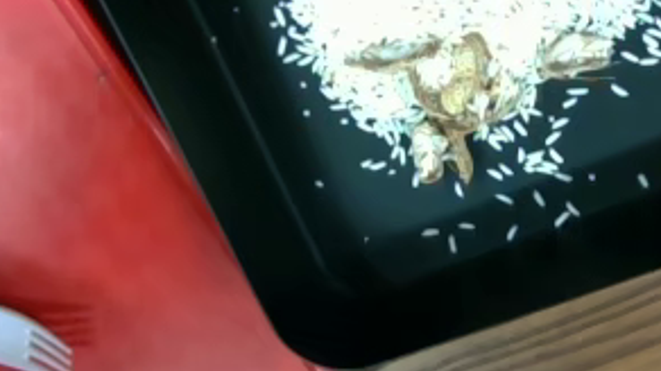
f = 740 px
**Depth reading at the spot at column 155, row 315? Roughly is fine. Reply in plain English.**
The spot at column 155, row 315 sits about 305mm away.

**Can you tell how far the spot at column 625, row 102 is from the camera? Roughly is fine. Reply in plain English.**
The camera is 240mm from the spot at column 625, row 102.

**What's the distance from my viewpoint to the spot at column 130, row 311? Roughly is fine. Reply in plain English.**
Close to 306mm.

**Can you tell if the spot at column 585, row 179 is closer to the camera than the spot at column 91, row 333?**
yes

